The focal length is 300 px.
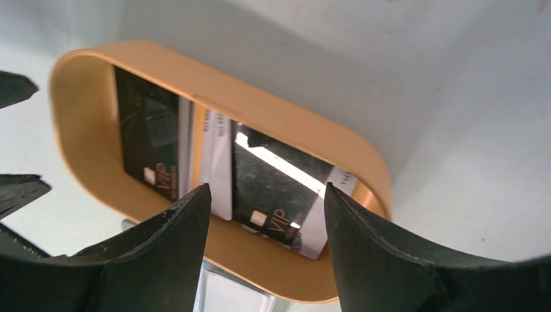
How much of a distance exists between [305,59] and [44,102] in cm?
20.7

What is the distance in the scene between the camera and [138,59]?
0.460 feet

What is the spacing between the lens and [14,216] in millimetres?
337

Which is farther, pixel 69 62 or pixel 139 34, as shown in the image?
pixel 139 34

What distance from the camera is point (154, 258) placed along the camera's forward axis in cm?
7.6

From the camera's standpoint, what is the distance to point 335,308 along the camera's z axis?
236 millimetres

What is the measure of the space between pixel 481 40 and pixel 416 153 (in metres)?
0.06

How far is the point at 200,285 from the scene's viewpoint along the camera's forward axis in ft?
0.86

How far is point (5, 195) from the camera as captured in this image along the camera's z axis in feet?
0.46

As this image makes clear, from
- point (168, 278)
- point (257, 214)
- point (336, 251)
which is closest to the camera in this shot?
point (168, 278)

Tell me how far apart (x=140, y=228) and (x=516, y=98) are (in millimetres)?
157

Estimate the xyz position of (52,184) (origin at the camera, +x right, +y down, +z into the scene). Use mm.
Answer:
(-210, 26, 278)

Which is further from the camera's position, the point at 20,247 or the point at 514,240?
the point at 20,247

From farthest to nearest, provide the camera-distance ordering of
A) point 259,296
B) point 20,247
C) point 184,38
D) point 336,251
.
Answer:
point 20,247, point 259,296, point 184,38, point 336,251

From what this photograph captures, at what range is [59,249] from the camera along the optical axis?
0.34 meters

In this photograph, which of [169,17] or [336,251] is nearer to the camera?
[336,251]

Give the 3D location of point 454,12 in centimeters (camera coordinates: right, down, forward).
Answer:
(7.3, -5.8, 12.3)

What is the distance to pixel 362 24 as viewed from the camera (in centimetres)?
13.6

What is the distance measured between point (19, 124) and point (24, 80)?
3.80 inches

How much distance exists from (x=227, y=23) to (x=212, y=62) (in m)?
0.02

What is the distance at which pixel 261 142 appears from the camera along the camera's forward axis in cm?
16.1

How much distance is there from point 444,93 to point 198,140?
0.13 m

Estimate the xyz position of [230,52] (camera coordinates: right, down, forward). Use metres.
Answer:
(-0.024, -0.056, 0.161)
